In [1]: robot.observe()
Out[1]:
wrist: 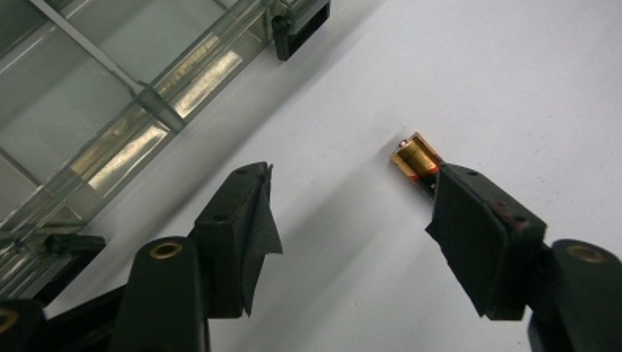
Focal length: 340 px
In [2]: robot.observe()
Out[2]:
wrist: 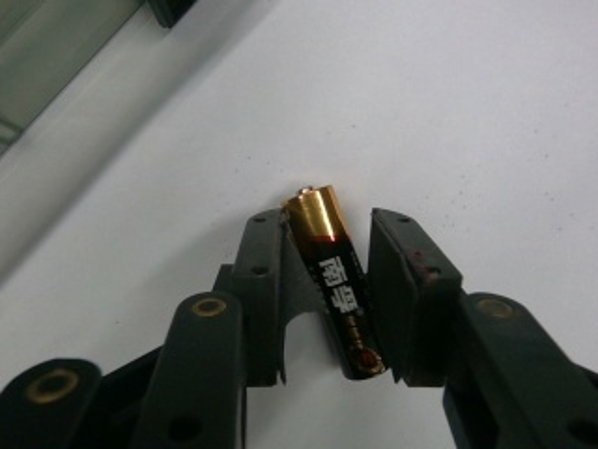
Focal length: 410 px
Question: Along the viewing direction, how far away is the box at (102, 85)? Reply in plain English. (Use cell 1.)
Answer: The box at (102, 85) is at a depth of 0.126 m.

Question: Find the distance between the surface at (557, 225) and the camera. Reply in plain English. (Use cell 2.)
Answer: From the look of it, the surface at (557, 225) is 0.123 m from the camera.

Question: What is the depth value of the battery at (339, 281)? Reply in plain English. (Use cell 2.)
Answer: The range from the camera to the battery at (339, 281) is 0.091 m.

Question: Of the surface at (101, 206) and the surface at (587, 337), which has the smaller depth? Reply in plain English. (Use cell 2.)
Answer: In the comparison between the surface at (101, 206) and the surface at (587, 337), the closer to the camera is the surface at (101, 206).

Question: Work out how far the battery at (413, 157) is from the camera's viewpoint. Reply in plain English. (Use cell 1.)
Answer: The battery at (413, 157) sits 0.125 m from the camera.

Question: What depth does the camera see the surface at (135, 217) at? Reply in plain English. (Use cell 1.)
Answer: The camera sees the surface at (135, 217) at a depth of 0.122 m.

